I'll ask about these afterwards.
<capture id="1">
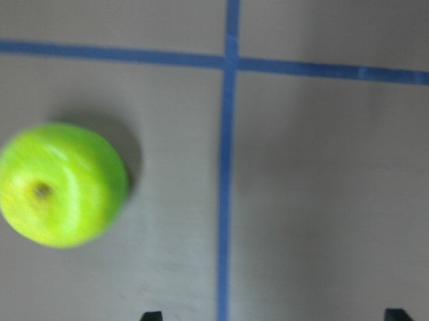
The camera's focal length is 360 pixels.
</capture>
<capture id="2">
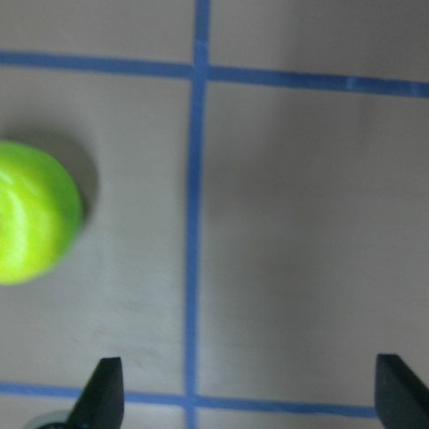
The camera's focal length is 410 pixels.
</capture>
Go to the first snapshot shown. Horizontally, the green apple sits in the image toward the left.
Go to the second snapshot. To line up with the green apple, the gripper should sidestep left.
